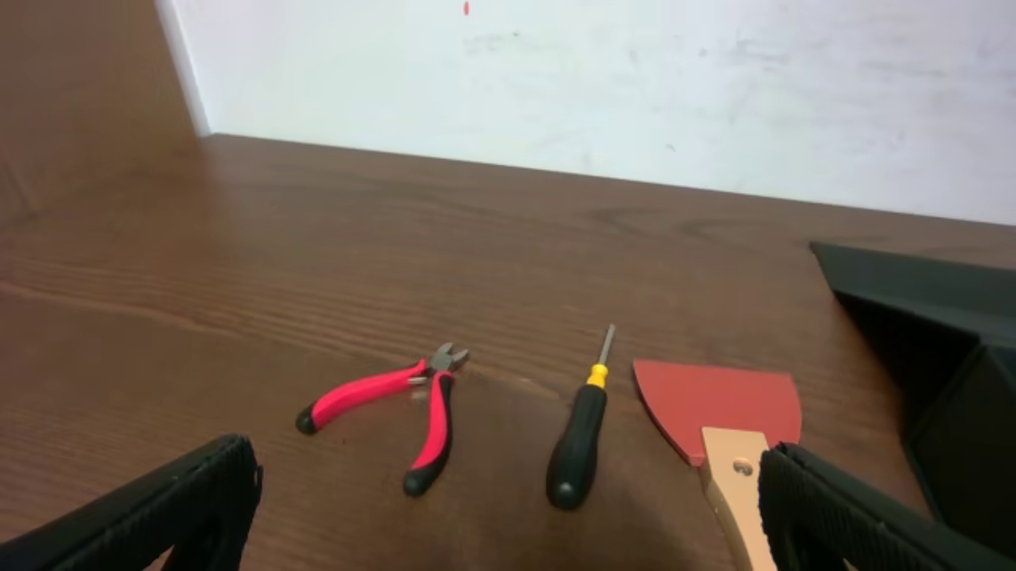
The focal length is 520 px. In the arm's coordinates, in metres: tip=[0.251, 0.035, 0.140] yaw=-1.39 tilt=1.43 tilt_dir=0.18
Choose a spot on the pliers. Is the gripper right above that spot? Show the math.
Pliers: pixel (440, 416)
Spot straight below the gripper: below the picture
Error right in the picture ≈ -0.034 m
Error up in the picture ≈ 0.136 m
Picture right, in the arm's axes = (cos(yaw), sin(yaw)) = (cos(-1.39), sin(-1.39)) = (0.180, -0.984)
Picture up, in the arm's axes = (-sin(yaw), cos(yaw)) = (0.984, 0.180)
Move = error right × picture right + error up × picture up = -0.034 × (0.180, -0.984) + 0.136 × (0.984, 0.180) = (0.128, 0.058) m
New position = tip + move = (0.251, 0.035) + (0.128, 0.058) = (0.379, 0.093) m
Distance to move = √(0.128² + 0.058²) = 0.141 m
Lined up (within 0.02 m)? 0.141 ≥ 0.02, so no
